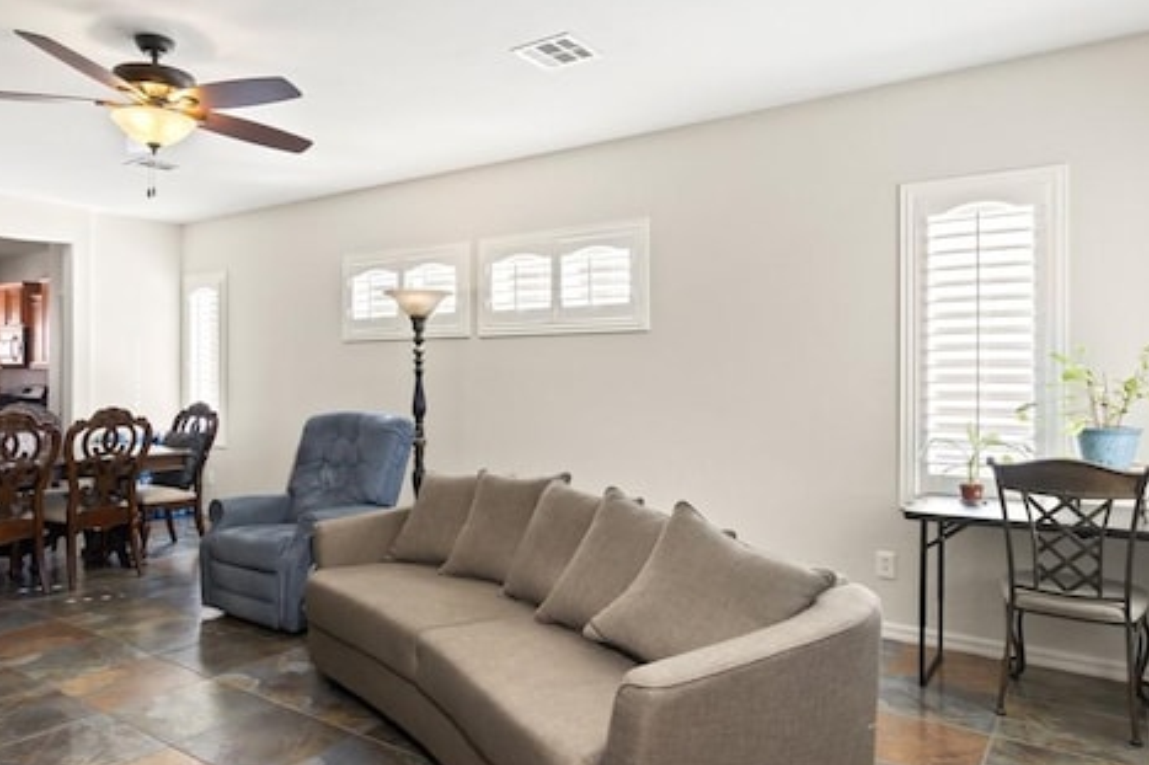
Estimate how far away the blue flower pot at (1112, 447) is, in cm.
328.7
